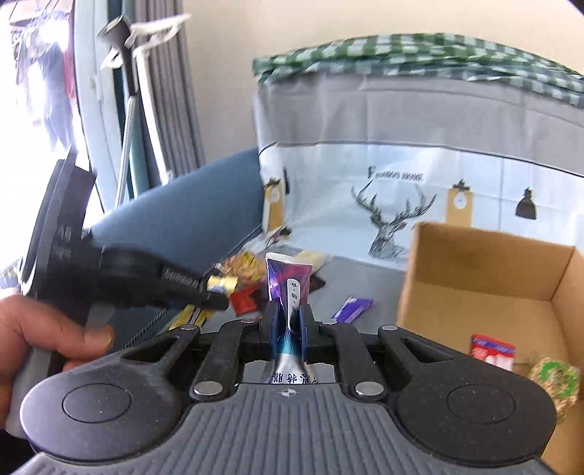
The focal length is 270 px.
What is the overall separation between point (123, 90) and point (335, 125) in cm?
69.5

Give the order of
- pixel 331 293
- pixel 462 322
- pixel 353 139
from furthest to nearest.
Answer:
pixel 353 139, pixel 331 293, pixel 462 322

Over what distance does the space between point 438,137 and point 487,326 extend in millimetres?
412

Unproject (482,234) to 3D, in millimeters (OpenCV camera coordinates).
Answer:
(268, -14, 310)

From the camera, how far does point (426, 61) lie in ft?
1.46

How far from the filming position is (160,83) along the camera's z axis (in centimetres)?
77.5

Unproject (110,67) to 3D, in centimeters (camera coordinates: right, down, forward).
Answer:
(-64.2, -63.4, 65.8)

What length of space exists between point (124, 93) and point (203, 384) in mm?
962

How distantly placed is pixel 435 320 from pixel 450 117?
0.44 meters

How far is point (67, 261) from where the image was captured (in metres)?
0.13

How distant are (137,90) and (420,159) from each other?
80.3cm

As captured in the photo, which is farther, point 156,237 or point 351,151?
point 351,151

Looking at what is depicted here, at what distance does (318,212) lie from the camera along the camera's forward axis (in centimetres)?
63.9

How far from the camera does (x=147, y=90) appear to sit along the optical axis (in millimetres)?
649

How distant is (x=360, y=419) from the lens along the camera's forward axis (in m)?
0.05

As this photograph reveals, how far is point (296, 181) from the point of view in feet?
2.20

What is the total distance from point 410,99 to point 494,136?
0.21 meters

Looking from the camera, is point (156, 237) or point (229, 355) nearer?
point (229, 355)

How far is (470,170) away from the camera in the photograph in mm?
484

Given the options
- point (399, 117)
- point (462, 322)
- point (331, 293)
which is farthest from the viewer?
point (399, 117)

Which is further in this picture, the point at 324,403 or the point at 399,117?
the point at 399,117

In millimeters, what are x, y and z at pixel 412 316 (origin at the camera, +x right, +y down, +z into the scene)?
(168, 98, 337)

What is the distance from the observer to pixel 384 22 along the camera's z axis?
1.816 feet
